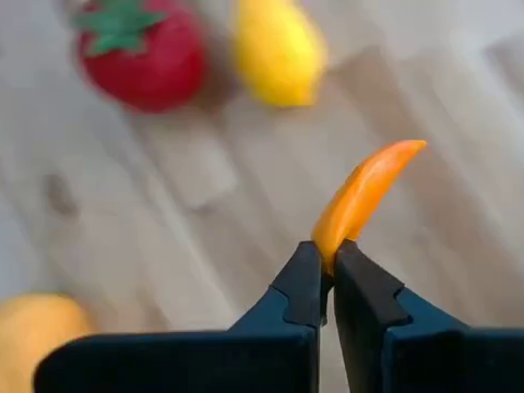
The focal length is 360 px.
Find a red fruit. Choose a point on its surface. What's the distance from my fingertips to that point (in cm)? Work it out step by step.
Where the fingertips would meet: pixel (333, 258), depth ≈ 10.9 cm
Red fruit: pixel (138, 45), depth ≈ 17.3 cm
Ahead = object depth − fingertip depth = 17.3 − 10.9 = 6.4 cm
Right of the fingertips ≈ -9.0 cm
Down from the fingertips ≈ -9.3 cm
Straight-line distance = √(ahead² + right² + down²) = √(6.4² + (-9.0)² + (-9.3)²) = 14.4 cm
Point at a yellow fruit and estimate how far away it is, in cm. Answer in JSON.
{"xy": [38, 321], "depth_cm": 19.0}
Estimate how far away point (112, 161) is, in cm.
23.4
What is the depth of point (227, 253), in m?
0.227
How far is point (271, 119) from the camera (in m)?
0.231
